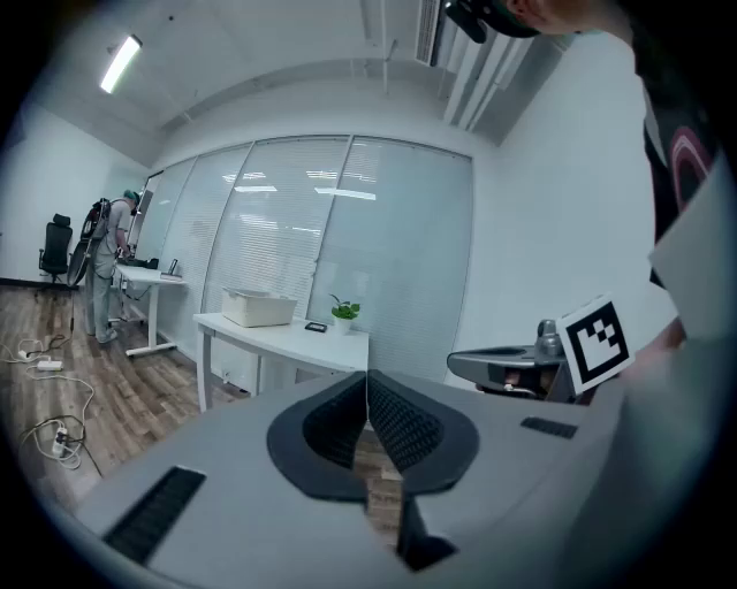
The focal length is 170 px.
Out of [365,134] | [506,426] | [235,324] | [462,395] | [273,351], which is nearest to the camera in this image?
[506,426]

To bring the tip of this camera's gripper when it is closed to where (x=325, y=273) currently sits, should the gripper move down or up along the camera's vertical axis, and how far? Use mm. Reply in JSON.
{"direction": "up", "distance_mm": 182}

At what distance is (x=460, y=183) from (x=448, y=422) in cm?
168.1

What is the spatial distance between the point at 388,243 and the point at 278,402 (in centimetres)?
123.3

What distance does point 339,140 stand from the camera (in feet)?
4.27

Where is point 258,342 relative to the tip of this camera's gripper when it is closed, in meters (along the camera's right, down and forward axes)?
(-0.417, 0.141, 0.468)

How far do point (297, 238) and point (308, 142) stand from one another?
3.429 ft

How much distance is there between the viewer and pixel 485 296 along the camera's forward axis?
113.4 centimetres

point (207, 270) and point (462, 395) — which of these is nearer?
point (462, 395)

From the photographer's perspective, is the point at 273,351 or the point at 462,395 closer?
the point at 462,395

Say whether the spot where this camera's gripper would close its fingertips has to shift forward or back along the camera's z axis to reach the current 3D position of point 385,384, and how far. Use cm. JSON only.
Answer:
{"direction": "back", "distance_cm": 2.3}

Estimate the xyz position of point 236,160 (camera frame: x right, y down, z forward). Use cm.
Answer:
(-143.8, -144.4, 136.7)

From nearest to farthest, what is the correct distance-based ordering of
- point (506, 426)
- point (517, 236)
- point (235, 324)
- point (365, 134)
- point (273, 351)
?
point (506, 426)
point (273, 351)
point (235, 324)
point (517, 236)
point (365, 134)

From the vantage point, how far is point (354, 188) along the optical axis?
4.124ft

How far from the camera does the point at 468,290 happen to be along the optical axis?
1151 millimetres

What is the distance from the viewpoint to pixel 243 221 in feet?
4.29

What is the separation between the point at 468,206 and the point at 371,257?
899 mm

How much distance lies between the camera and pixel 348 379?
0.317ft

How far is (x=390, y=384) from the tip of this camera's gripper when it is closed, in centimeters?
2.4

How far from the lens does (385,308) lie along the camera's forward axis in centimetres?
119.5

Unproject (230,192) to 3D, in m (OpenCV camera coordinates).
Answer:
(-1.371, -0.993, 1.342)

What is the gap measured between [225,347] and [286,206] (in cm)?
133.2

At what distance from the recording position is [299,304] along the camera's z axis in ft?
4.01

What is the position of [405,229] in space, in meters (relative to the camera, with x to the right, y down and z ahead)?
(0.284, -0.453, 1.217)

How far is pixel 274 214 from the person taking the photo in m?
1.29

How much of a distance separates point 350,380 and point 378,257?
1.16 meters

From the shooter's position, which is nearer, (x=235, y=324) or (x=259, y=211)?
(x=235, y=324)
